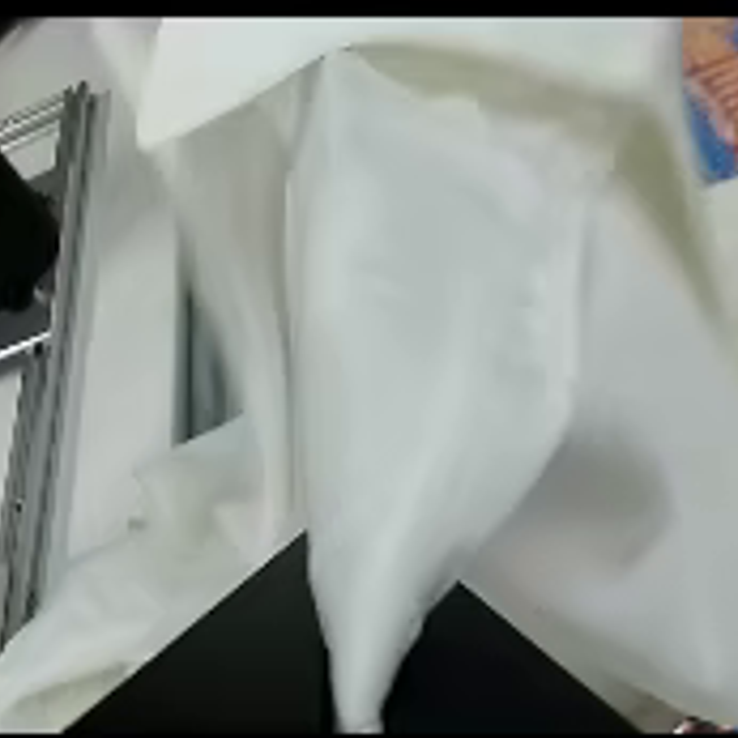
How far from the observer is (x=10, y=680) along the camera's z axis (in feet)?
1.504

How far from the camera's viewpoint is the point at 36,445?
0.590 meters

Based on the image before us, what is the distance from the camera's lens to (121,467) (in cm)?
55.5

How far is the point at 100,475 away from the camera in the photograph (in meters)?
0.558

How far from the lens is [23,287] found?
687 mm

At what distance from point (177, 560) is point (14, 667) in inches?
3.64

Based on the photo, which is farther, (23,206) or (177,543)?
(23,206)

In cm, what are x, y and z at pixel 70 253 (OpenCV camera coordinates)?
(-21.7, -8.3, 71.1)

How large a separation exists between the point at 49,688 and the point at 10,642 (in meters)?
0.037

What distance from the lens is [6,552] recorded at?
1.771 ft

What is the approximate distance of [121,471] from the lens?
21.78 inches

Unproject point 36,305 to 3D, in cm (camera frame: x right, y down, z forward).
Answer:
(-23.2, -4.5, 68.1)

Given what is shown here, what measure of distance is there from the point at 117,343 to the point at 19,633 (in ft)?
0.699

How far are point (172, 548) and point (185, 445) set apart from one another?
0.067 m

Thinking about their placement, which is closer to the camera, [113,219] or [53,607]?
[53,607]

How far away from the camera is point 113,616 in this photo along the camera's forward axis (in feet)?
1.519

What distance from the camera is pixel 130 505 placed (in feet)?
1.746

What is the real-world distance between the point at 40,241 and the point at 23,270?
25 millimetres

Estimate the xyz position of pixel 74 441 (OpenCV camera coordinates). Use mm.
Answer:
(-178, 44, 584)

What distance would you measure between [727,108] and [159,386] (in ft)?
1.153
